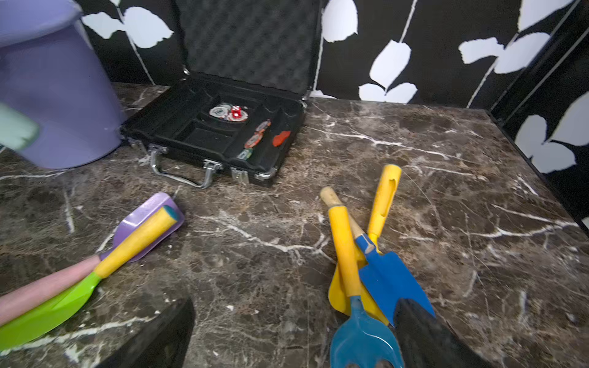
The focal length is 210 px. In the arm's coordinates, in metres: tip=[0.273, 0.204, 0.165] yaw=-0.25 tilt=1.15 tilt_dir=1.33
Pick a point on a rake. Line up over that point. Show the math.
Rake: pixel (363, 344)
Where the gripper would land: (295, 343)
Offset right in the picture ≈ 0.069 m
Offset up in the picture ≈ -0.001 m
Picture right, in the arm's axes = (cos(yaw), sin(yaw)) = (cos(-0.25), sin(-0.25)) = (0.969, -0.247)
Picture up, in the arm's axes = (-sin(yaw), cos(yaw)) = (0.247, 0.969)
Move = offset right × picture right + offset up × picture up = 0.069 × (0.969, -0.247) + (-0.001) × (0.247, 0.969) = (0.067, -0.018) m
New position = tip + move = (0.273, 0.204) + (0.067, -0.018) = (0.340, 0.186) m
Distance to move = √(0.067² + (-0.018)²) = 0.069 m
Lined up before moving (within 0.02 m)? 0.069 ≥ 0.02, so no
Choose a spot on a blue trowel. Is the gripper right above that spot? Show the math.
Blue trowel: pixel (389, 281)
Where the gripper would land: (295, 343)
Offset right in the picture ≈ 0.111 m
Offset up in the picture ≈ 0.056 m
Picture right, in the arm's axes = (cos(yaw), sin(yaw)) = (cos(-0.25), sin(-0.25)) = (0.969, -0.247)
Picture up, in the arm's axes = (-sin(yaw), cos(yaw)) = (0.247, 0.969)
Move = offset right × picture right + offset up × picture up = 0.111 × (0.969, -0.247) + 0.056 × (0.247, 0.969) = (0.121, 0.027) m
New position = tip + move = (0.273, 0.204) + (0.121, 0.027) = (0.394, 0.231) m
Distance to move = √(0.121² + 0.027²) = 0.124 m
Lined up (within 0.02 m)? 0.124 ≥ 0.02, so no
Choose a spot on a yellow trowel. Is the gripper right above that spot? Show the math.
Yellow trowel: pixel (383, 190)
Where the gripper would land: (295, 343)
Offset right in the picture ≈ 0.127 m
Offset up in the picture ≈ 0.163 m
Picture right, in the arm's axes = (cos(yaw), sin(yaw)) = (cos(-0.25), sin(-0.25)) = (0.969, -0.247)
Picture up, in the arm's axes = (-sin(yaw), cos(yaw)) = (0.247, 0.969)
Move = offset right × picture right + offset up × picture up = 0.127 × (0.969, -0.247) + 0.163 × (0.247, 0.969) = (0.163, 0.127) m
New position = tip + move = (0.273, 0.204) + (0.163, 0.127) = (0.436, 0.331) m
Distance to move = √(0.163² + 0.127²) = 0.207 m
Lined up (within 0.02 m)? 0.207 ≥ 0.02, so no
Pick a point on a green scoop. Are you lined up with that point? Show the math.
Green scoop: pixel (47, 312)
Where the gripper would land: (295, 343)
Offset right in the picture ≈ -0.264 m
Offset up in the picture ≈ 0.021 m
Picture right, in the arm's axes = (cos(yaw), sin(yaw)) = (cos(-0.25), sin(-0.25)) = (0.969, -0.247)
Picture up, in the arm's axes = (-sin(yaw), cos(yaw)) = (0.247, 0.969)
Move = offset right × picture right + offset up × picture up = -0.264 × (0.969, -0.247) + 0.021 × (0.247, 0.969) = (-0.251, 0.086) m
New position = tip + move = (0.273, 0.204) + (-0.251, 0.086) = (0.022, 0.290) m
Distance to move = √((-0.251)² + 0.086²) = 0.265 m
Lined up (within 0.02 m)? 0.265 ≥ 0.02, so no
